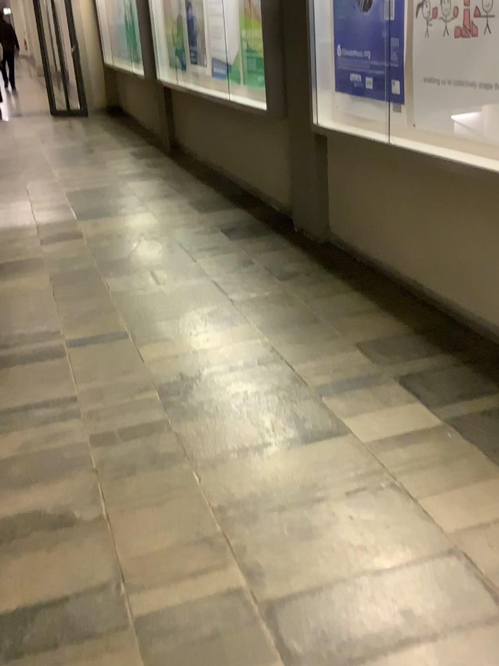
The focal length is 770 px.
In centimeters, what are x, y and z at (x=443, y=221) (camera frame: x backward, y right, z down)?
(-358, 90, -52)

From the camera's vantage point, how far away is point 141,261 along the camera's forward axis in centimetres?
469

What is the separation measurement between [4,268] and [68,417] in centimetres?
209

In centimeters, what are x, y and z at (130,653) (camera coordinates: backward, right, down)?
(-185, -28, 76)

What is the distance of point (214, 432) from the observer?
2.80 meters

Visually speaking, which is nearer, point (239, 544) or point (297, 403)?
point (239, 544)

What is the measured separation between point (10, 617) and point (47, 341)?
1.87 metres

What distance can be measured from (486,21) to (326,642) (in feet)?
7.51

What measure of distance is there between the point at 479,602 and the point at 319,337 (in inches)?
68.7

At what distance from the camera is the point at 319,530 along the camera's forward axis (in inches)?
88.1

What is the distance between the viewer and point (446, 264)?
361cm

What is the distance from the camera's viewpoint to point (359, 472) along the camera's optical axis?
8.21 ft

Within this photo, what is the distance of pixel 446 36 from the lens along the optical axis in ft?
10.4

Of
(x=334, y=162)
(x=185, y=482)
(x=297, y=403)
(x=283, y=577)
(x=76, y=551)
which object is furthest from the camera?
(x=334, y=162)

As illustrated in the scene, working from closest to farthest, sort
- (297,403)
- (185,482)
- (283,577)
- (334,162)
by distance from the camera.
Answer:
(283,577), (185,482), (297,403), (334,162)

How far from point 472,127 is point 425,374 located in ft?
3.36

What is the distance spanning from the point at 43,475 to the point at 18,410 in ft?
1.77

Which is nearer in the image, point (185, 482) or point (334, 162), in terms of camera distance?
point (185, 482)

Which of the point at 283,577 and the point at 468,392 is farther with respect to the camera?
the point at 468,392

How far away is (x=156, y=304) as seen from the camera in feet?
13.2

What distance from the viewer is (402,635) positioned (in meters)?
1.85

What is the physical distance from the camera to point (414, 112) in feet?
11.6

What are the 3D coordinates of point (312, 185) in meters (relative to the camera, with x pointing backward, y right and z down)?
(-4.76, 0.39, -0.92)
